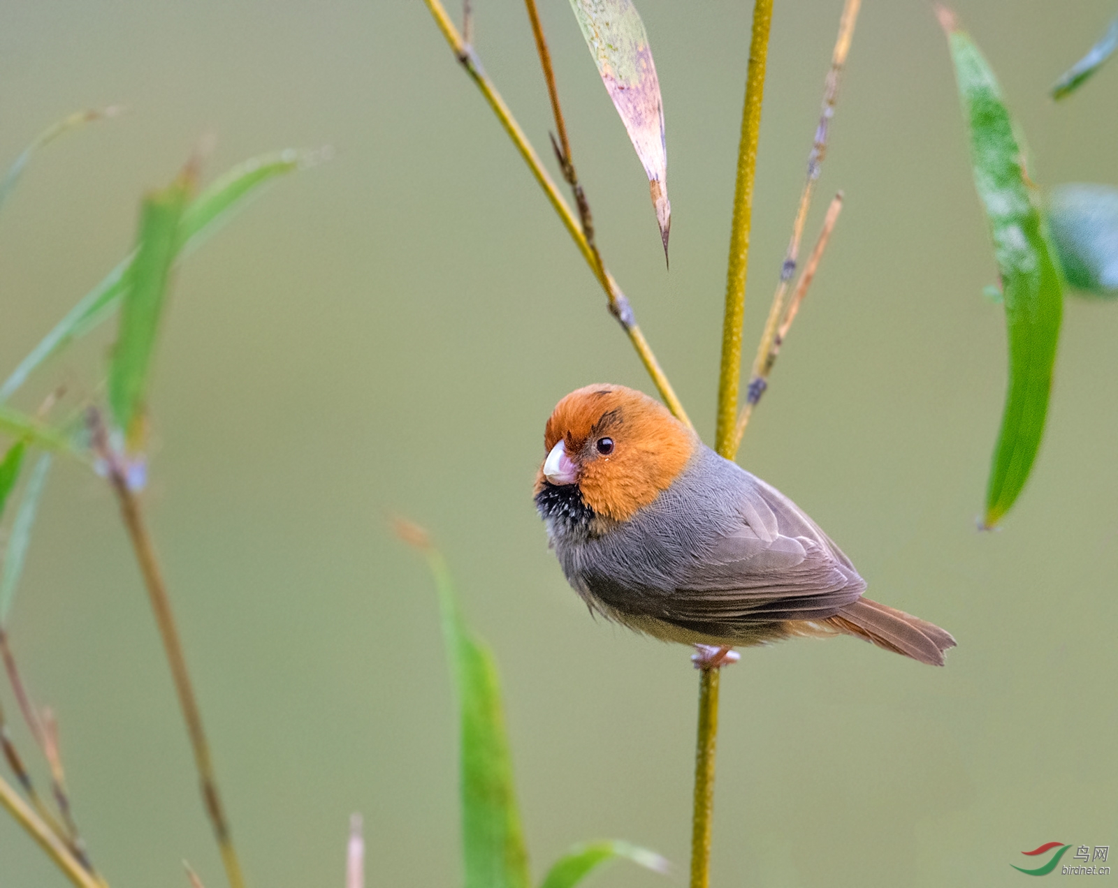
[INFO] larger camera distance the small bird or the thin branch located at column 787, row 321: the small bird
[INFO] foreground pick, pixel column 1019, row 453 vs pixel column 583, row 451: pixel column 1019, row 453
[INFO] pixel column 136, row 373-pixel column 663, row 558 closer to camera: pixel column 136, row 373
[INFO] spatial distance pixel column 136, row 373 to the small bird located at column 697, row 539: 167 millimetres
